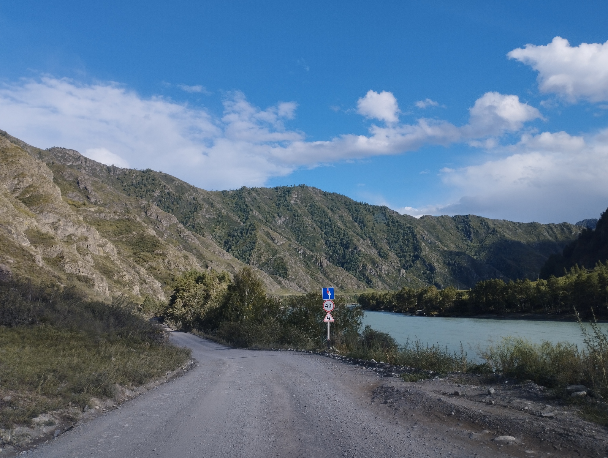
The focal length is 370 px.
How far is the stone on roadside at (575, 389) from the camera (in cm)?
638.3
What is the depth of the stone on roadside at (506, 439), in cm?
474.2
